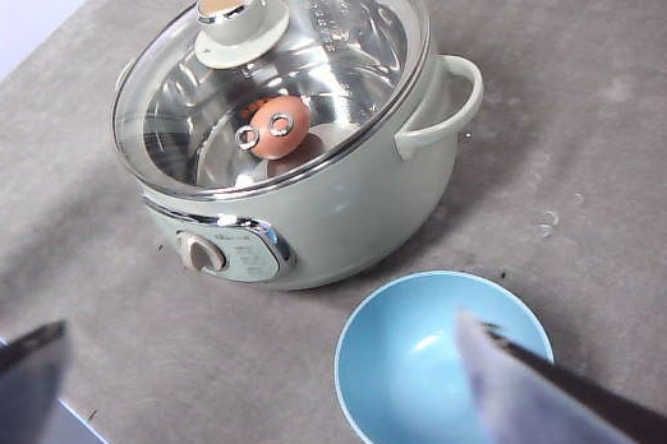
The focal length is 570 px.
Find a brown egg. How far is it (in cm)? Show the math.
Location: (279, 121)
Edge pixels: (279, 97), (279, 157)
Size in pixels = 157 - 97 = 60 px
True size: about 4.8 cm
Distance = focal length * true size / size in pixels = 570 * 4.8 / 60 = 45.6 cm
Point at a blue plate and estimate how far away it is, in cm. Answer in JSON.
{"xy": [401, 383], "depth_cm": 36.8}
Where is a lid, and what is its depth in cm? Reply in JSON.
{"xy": [327, 33], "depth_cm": 46.1}
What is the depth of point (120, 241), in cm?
56.4
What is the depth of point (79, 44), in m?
0.83
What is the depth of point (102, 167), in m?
0.64
